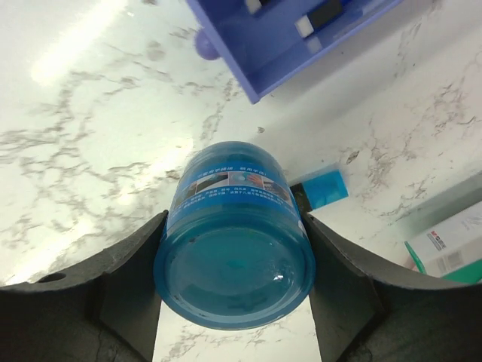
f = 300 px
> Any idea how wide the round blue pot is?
2.4 inches.
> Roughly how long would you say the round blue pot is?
3.5 inches.
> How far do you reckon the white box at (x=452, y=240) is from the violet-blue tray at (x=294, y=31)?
8.0 inches.
